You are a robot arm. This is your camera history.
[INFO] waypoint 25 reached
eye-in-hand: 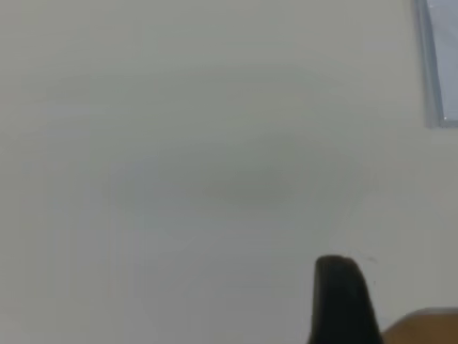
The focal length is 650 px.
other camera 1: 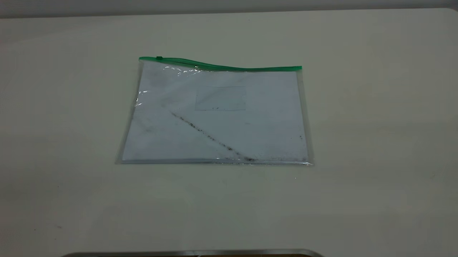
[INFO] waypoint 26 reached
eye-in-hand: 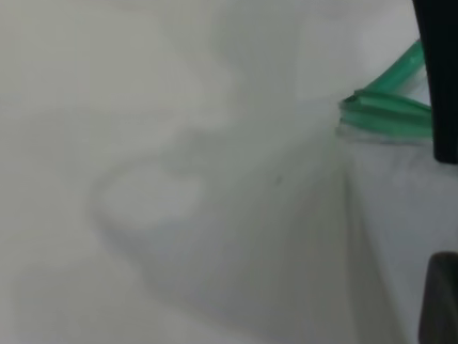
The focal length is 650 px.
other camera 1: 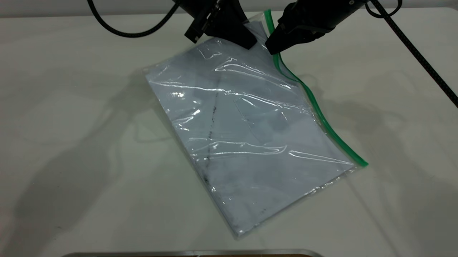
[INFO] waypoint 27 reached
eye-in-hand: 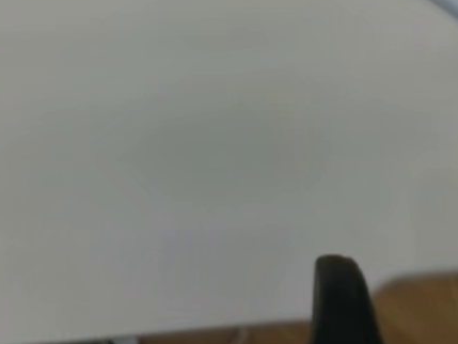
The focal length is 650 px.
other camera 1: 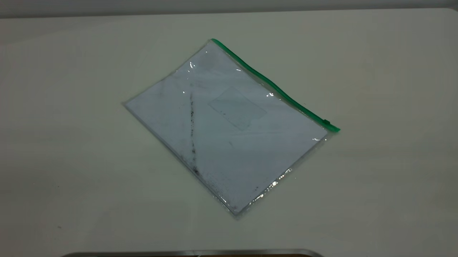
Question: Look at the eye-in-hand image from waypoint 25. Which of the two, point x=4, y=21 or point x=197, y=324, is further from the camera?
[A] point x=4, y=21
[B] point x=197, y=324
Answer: A

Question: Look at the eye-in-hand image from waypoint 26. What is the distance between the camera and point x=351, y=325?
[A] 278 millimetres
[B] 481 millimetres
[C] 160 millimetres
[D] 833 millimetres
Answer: A

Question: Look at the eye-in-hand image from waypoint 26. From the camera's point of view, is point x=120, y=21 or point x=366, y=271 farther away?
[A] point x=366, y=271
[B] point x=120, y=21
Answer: B

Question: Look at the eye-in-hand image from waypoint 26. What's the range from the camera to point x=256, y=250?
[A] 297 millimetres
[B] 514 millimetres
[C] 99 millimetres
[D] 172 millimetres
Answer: A

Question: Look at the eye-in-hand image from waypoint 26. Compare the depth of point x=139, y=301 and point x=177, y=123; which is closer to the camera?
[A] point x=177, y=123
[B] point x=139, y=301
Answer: B

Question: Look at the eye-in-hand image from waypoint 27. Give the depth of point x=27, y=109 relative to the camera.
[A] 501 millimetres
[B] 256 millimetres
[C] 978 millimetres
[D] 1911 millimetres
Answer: A

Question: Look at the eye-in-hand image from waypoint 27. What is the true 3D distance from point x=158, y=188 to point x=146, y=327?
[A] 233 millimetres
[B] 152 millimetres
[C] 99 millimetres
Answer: C

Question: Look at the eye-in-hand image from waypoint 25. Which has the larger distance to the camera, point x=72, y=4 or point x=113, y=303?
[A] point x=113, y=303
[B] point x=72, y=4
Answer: B

